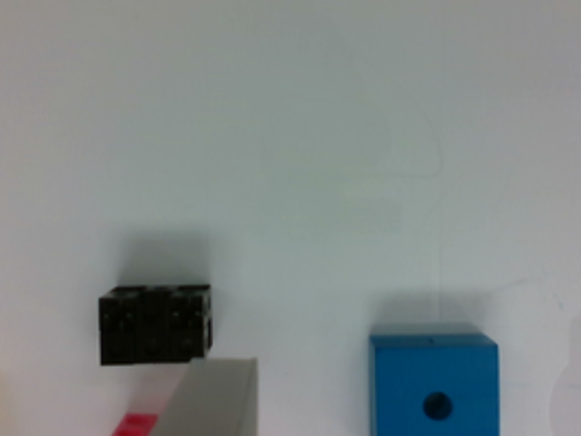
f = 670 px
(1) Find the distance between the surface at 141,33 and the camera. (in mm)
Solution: 399
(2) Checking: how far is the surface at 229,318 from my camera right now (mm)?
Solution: 412
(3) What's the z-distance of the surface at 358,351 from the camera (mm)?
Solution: 414
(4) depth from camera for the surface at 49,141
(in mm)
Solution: 404
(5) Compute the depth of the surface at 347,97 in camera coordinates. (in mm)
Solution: 402
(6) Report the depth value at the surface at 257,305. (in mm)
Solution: 412
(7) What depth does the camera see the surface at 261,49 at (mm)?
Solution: 400
